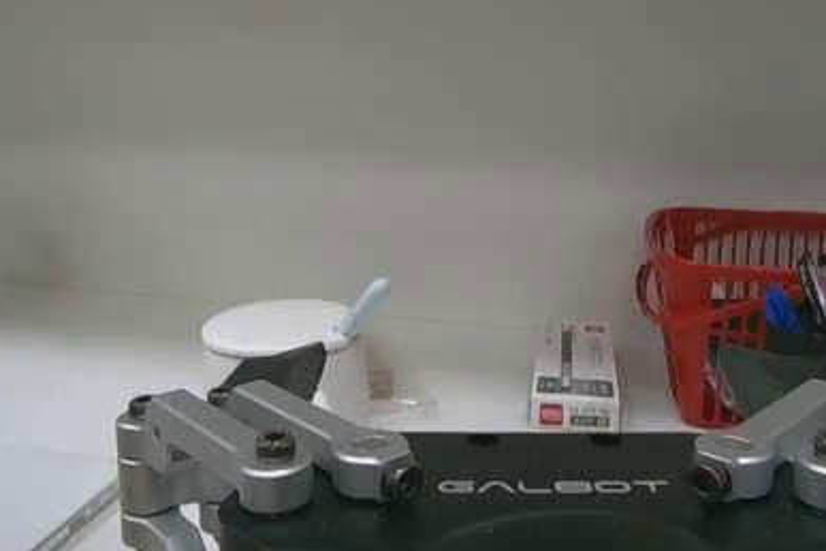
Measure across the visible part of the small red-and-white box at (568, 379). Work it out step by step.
Real span ≈ 5.7 cm
Edge pixels: (532, 379), (617, 379)
Apparent span = 617 - 532 = 85 px
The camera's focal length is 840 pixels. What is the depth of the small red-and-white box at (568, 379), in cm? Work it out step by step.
Depth = focal length × real span / apparent span = 840 × 5.7 / 85 = 56.3 cm
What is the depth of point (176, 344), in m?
0.66
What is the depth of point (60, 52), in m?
0.76
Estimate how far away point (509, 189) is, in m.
0.70
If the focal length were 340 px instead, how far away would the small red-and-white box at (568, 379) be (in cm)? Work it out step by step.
Depth = focal length × real span / apparent span = 340 × 5.7 / 85 = 22.8 cm
